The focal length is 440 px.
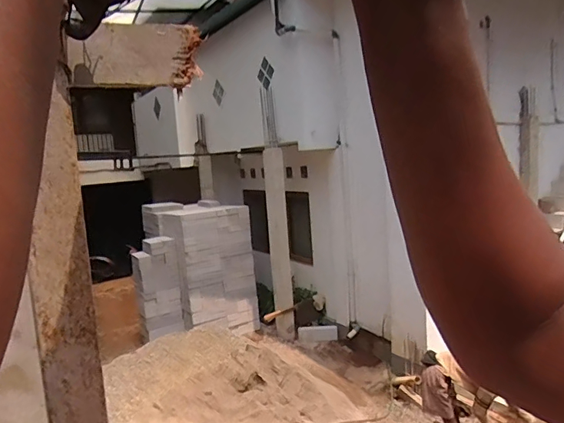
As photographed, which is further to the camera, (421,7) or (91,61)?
(91,61)

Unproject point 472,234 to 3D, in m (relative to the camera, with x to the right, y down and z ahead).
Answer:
(0.118, 0.015, 0.275)

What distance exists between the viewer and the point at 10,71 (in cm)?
13.2

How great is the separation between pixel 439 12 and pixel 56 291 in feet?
0.948

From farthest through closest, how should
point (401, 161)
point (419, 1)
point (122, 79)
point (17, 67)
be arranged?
1. point (122, 79)
2. point (401, 161)
3. point (419, 1)
4. point (17, 67)

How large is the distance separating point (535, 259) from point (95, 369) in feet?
0.983

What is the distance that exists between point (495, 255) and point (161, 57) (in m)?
0.269

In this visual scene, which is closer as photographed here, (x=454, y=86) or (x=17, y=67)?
(x=17, y=67)

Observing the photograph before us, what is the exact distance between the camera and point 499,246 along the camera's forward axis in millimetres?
273

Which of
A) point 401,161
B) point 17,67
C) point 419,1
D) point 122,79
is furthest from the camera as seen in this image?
point 122,79

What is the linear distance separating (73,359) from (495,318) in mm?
281

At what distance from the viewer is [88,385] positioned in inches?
12.22

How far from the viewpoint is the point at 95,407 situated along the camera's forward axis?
31.4 cm

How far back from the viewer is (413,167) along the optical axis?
0.281 meters

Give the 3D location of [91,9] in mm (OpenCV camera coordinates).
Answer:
(-118, -125, 276)

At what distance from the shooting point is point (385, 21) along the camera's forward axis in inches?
9.71

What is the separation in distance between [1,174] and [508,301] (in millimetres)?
269

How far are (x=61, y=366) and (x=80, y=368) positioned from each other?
0.47 inches

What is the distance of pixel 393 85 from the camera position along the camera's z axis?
0.863ft

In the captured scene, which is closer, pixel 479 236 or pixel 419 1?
pixel 419 1

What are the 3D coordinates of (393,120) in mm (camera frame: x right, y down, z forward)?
(69, -56, 274)

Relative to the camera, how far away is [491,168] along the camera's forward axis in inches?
10.64

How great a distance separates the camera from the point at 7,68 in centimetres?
13.1
